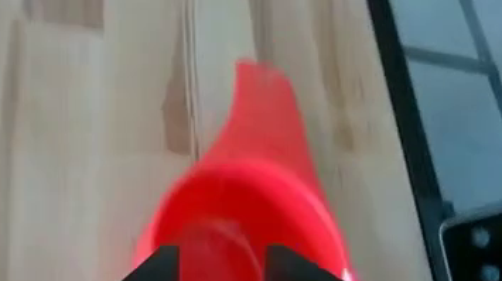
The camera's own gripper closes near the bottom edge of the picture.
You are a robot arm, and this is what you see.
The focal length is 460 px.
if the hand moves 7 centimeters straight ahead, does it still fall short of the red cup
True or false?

False.

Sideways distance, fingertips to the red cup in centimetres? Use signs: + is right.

2.5

